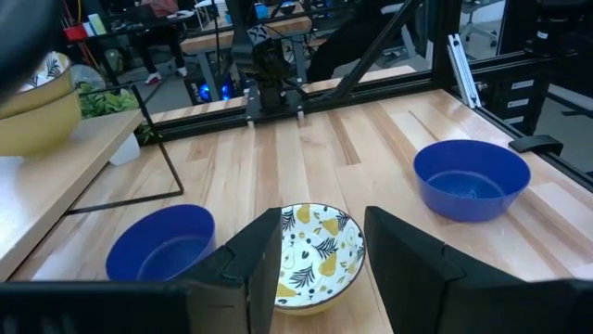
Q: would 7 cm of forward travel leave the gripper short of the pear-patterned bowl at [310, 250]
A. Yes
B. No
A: A
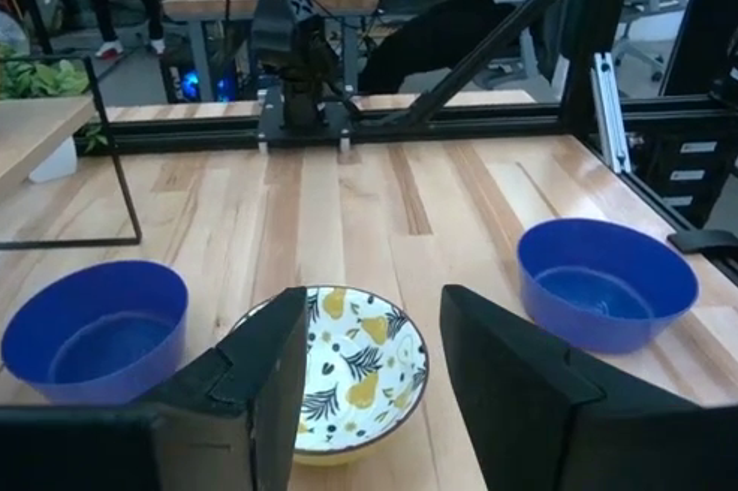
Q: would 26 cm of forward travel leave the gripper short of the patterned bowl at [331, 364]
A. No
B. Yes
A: A
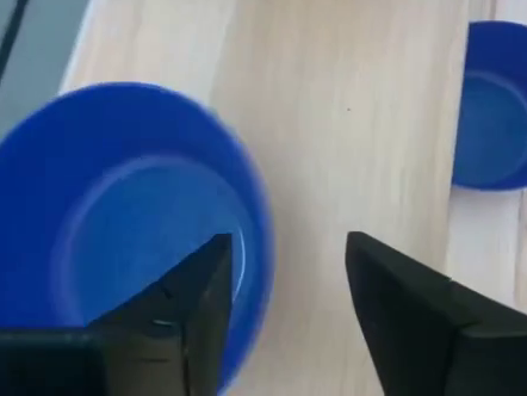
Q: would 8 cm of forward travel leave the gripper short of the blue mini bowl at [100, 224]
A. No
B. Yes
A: A
